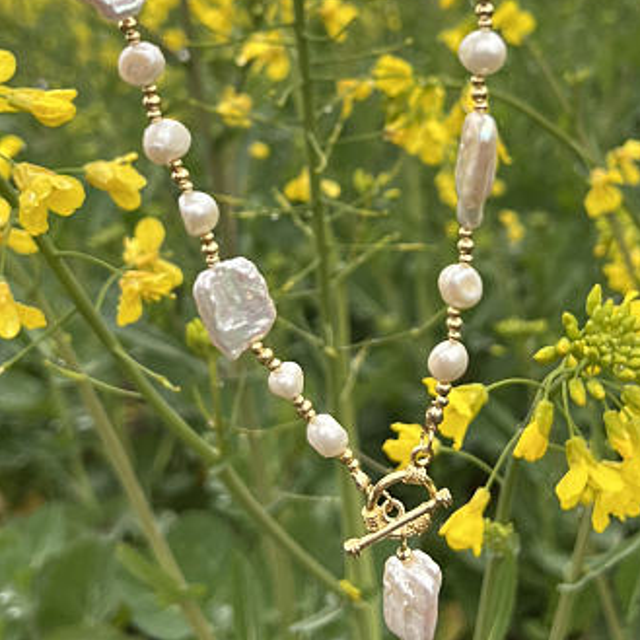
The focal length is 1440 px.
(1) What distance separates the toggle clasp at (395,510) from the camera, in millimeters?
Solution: 276 mm
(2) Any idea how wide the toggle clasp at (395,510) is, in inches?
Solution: 0.5 in
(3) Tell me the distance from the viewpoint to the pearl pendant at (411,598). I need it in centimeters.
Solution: 26.0 cm
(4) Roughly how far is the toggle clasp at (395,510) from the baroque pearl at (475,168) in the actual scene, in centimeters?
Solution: 6.8 cm
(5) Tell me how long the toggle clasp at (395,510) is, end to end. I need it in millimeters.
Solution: 20 mm
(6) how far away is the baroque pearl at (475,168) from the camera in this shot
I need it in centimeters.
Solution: 27.1 cm
